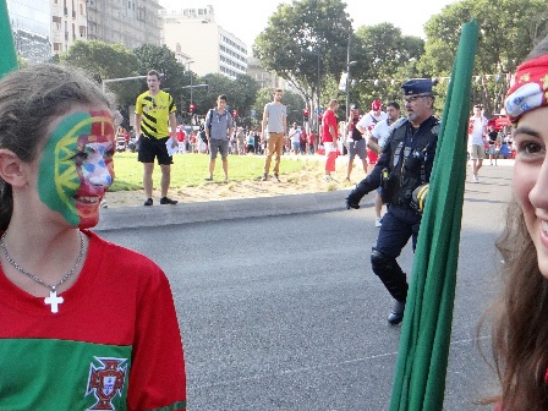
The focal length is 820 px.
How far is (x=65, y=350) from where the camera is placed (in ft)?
5.83

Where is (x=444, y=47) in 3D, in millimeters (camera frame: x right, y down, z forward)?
(12786, -11816, 62301)

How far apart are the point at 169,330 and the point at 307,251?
8.73m

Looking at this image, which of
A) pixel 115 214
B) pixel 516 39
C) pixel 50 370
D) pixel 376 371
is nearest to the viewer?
pixel 50 370

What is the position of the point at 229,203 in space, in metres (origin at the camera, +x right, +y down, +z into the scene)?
(-0.79, -0.03, 14.67)

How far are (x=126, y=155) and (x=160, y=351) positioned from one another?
116 ft

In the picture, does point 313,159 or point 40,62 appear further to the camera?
point 313,159

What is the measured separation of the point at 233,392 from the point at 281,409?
434 mm

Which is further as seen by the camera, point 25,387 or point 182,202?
point 182,202

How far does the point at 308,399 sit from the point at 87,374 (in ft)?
11.2

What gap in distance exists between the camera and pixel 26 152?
1898 millimetres

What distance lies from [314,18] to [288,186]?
6479 cm

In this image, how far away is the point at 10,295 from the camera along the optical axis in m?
1.86

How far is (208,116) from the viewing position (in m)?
18.3

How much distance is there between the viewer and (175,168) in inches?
970

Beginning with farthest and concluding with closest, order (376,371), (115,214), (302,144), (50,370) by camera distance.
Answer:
1. (302,144)
2. (115,214)
3. (376,371)
4. (50,370)

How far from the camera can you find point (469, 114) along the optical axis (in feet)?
3.98

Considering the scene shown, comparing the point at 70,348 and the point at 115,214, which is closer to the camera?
the point at 70,348

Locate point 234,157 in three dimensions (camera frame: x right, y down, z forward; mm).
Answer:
(-1726, -2080, 35919)

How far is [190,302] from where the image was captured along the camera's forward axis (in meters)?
7.57

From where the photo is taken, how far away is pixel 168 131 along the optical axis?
43.3 ft

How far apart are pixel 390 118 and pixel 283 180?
473 centimetres

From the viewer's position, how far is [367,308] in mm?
7412
